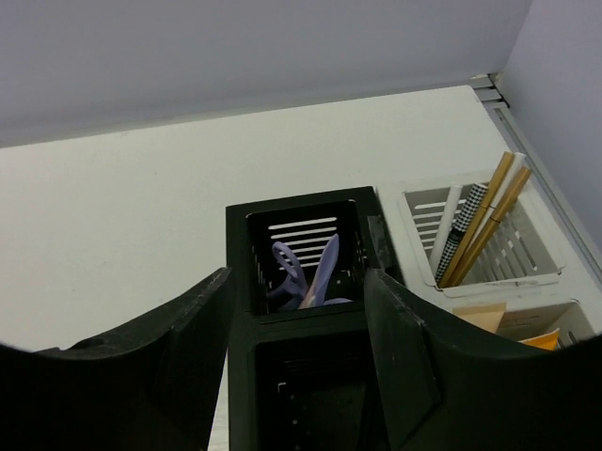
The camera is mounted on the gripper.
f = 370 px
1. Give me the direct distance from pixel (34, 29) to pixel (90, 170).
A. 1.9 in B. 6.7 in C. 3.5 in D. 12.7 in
B.
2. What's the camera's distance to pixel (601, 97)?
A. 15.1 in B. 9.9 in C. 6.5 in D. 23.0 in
A.
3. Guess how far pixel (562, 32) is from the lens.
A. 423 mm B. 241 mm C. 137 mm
A.
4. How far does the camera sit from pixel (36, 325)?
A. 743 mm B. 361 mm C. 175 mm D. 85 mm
B.
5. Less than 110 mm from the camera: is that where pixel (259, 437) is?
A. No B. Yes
A.
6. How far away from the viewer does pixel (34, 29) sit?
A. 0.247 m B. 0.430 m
B.
